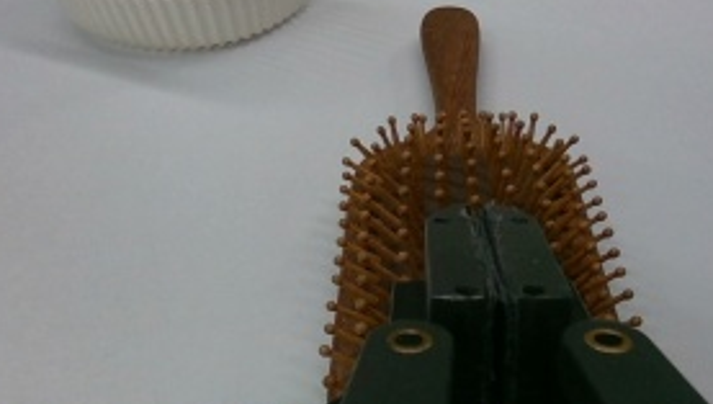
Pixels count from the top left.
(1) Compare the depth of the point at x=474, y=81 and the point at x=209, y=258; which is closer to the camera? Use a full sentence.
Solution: Looking at the point at x=474, y=81 and the point at x=209, y=258, the camera sits closer to the point at x=209, y=258.
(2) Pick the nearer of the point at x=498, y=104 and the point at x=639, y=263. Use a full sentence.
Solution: Measured from the camera, the closer of the point at x=498, y=104 and the point at x=639, y=263 is the point at x=639, y=263.
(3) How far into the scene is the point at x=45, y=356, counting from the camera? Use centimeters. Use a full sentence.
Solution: The point at x=45, y=356 is at a depth of 18.6 centimetres.
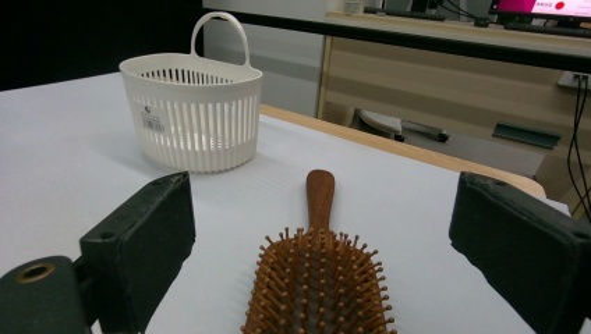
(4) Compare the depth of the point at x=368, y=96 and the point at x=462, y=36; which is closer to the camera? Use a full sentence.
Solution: Looking at the point at x=368, y=96 and the point at x=462, y=36, the camera sits closer to the point at x=462, y=36.
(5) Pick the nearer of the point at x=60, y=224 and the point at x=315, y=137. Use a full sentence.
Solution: Measured from the camera, the closer of the point at x=60, y=224 and the point at x=315, y=137 is the point at x=60, y=224.
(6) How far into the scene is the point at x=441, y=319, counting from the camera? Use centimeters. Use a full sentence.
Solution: The point at x=441, y=319 is at a depth of 20.1 centimetres.
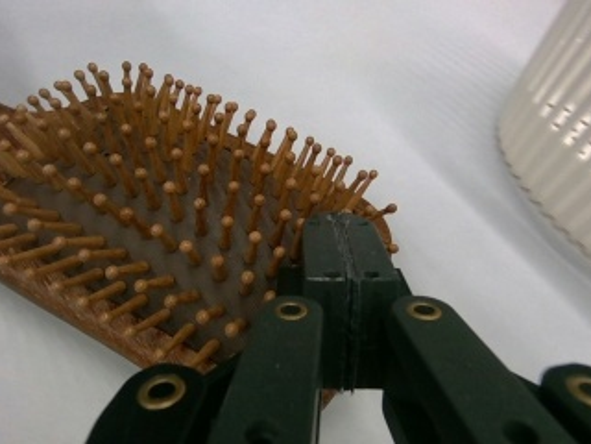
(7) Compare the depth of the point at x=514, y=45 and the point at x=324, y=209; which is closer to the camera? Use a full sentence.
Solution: Looking at the point at x=514, y=45 and the point at x=324, y=209, the camera sits closer to the point at x=324, y=209.
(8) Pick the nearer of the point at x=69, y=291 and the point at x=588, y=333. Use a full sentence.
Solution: Measured from the camera, the closer of the point at x=69, y=291 and the point at x=588, y=333 is the point at x=69, y=291.
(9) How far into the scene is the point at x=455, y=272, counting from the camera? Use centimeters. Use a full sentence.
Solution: The point at x=455, y=272 is at a depth of 14.7 centimetres.
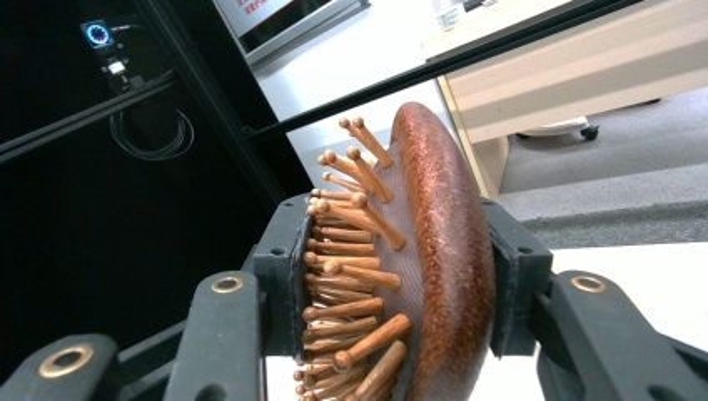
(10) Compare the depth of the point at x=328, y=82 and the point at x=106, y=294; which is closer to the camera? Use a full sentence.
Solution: Looking at the point at x=328, y=82 and the point at x=106, y=294, the camera sits closer to the point at x=106, y=294.
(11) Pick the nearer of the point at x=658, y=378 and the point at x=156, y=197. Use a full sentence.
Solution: Measured from the camera, the closer of the point at x=658, y=378 and the point at x=156, y=197 is the point at x=658, y=378.
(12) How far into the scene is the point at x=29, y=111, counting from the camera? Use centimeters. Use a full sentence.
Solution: The point at x=29, y=111 is at a depth of 104.8 centimetres.
